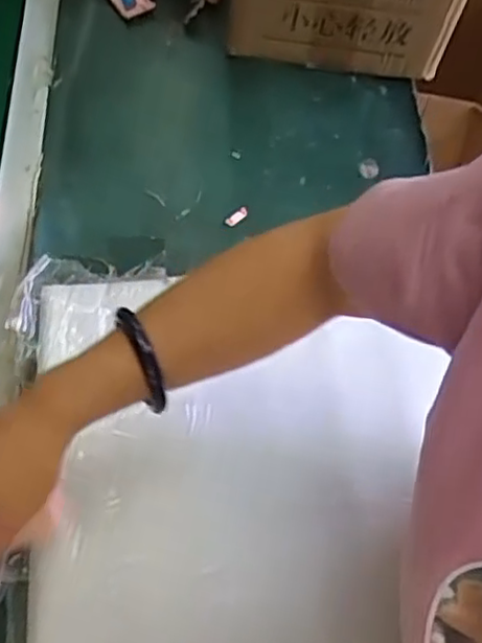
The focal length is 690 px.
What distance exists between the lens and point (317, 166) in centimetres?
73.6

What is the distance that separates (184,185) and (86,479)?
1.057 feet

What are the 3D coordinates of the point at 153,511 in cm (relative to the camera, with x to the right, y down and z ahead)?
(-7.0, 14.8, 53.4)

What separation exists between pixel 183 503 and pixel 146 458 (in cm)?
4.5

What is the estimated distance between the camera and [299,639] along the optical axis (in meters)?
0.528

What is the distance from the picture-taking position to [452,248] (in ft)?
1.041

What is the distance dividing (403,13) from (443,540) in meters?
0.567

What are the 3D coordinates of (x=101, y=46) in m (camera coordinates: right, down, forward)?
(-0.158, -0.309, 0.762)

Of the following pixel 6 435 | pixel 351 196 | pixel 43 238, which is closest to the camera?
pixel 6 435

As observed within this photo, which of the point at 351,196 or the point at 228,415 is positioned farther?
the point at 351,196

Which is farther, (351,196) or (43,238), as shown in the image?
(351,196)

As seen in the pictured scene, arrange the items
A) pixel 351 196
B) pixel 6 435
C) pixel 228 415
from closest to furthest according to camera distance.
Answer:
pixel 6 435 < pixel 228 415 < pixel 351 196

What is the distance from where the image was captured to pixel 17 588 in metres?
0.500

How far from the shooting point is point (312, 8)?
727 millimetres

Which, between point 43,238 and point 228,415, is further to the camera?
point 43,238

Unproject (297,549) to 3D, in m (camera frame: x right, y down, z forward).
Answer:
(0.040, 0.174, 0.540)

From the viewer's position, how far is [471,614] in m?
0.310

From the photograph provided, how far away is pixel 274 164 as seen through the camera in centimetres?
73.7

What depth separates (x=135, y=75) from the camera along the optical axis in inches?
29.61

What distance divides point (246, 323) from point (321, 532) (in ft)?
0.632

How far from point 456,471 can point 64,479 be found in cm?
31.0

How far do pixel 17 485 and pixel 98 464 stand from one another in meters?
0.143

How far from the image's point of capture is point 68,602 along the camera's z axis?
1.668 ft
